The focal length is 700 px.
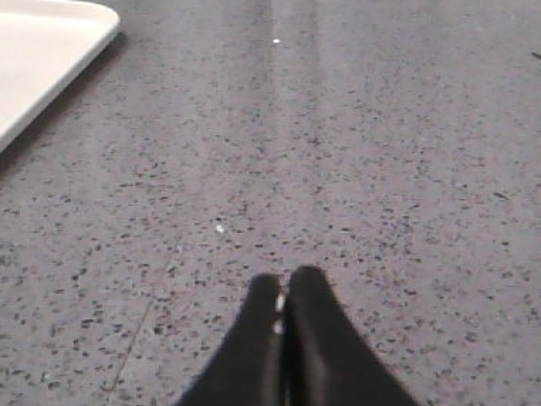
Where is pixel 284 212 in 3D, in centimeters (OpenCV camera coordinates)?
(0.6, 0.4, 27.5)

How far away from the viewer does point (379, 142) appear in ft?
1.066

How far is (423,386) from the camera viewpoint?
0.206 meters

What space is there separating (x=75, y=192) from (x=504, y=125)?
207mm

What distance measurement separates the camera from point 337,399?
0.078 metres

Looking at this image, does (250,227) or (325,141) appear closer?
(250,227)

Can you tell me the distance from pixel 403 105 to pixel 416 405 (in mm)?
297

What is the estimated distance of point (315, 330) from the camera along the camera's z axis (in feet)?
0.305

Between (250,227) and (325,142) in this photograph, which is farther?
(325,142)

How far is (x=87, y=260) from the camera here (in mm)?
247

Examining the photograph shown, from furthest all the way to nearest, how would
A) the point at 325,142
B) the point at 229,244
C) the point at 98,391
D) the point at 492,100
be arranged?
the point at 492,100, the point at 325,142, the point at 229,244, the point at 98,391

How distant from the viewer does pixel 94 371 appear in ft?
0.677

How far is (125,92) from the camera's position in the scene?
0.360 m

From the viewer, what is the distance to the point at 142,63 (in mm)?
392

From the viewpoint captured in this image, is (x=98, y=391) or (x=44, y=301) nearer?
(x=98, y=391)

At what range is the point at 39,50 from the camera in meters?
0.395

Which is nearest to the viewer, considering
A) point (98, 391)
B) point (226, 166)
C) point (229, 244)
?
point (98, 391)

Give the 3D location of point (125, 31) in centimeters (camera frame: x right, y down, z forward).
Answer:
(-9.1, -10.8, 43.5)

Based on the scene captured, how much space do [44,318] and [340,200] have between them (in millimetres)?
120

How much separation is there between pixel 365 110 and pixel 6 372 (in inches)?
8.43

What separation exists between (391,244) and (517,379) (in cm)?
6.8

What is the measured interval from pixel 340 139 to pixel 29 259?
0.149m

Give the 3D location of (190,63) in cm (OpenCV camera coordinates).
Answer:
(-4.6, -8.0, 39.5)
